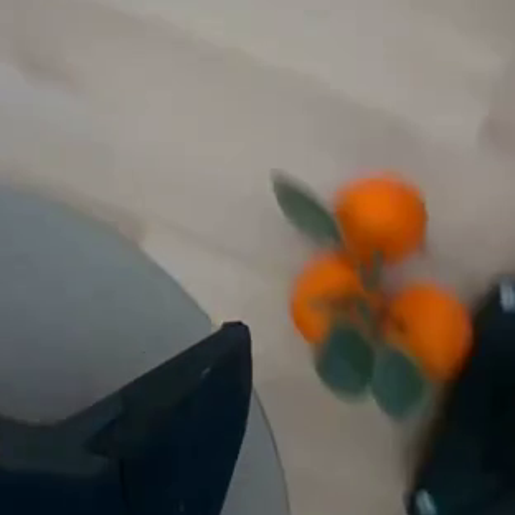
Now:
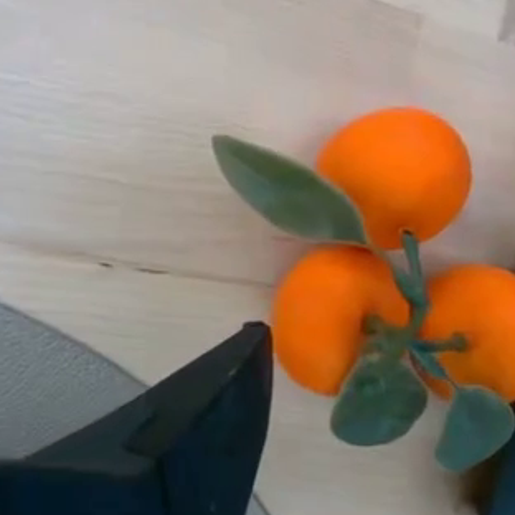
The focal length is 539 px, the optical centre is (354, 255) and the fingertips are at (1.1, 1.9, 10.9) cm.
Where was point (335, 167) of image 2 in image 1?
[345, 204]
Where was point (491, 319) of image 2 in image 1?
[422, 315]
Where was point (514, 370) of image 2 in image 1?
[434, 355]
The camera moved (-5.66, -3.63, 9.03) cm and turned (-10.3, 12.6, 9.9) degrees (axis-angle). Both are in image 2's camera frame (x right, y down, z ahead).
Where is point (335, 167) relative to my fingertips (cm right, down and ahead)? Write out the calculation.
In image 1: (345, 204)
Lens distortion: small
With the camera's turn undone = (345, 204) rotated by (10.3, -12.6, -9.9) degrees = (204, 114)
Disparity in x = 204 − 335 = -131 px
Pixels from centre = 204 − 354 = -150 px
Depth = (focal length × move right − pixels from centre × move ahead) ÷ disparity = (539 × (-5.66) − (-150) × 9.03) ÷ (-131) = (-3050.74 − (-1354.5)) ÷ (-131) = -1696.24 ÷ (-131) = 12.9 cm
Right of the camera = (x − centre x) × depth ÷ focal length = (335 − 354) × 12.9 ÷ 539 = -0.5 cm
Down from the camera = (y − centre y) × depth ÷ focal length = (167 − 255) × 12.9 ÷ 539 = -2.1 cm
From the fingertips = (right, down, depth) − fingertips = (-0.5, -2.1, 12.9) − (1.1, 1.9, 10.9) = (-1.6, -4.0, 2.0) cm
Between the fingers? no
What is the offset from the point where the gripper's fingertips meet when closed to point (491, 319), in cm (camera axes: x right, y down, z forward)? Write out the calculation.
In image 1: (422, 315)
Lens distortion: small
With the camera's turn undone = (422, 315) rotated by (10.3, -12.6, -9.9) degrees = (304, 216)
Disparity in x = 304 − 491 = -187 px
Pixels from centre = 304 − 354 = -50 px
Depth = (focal length × move right − pixels from centre × move ahead) ÷ disparity = (539 × (-5.66) − (-50) × 9.03) ÷ (-187) = (-3050.74 − (-451.5)) ÷ (-187) = -2599.24 ÷ (-187) = 13.9 cm
Right of the camera = (x − centre x) × depth ÷ focal length = (491 − 354) × 13.9 ÷ 539 = 3.5 cm
Down from the camera = (y − centre y) × depth ÷ focal length = (319 − 255) × 13.9 ÷ 539 = 1.7 cm
From the fingertips = (right, down, depth) − fingertips = (3.5, 1.7, 13.9) − (1.1, 1.9, 10.9) = (2.4, -0.2, 3.0) cm
Between the fingers? no
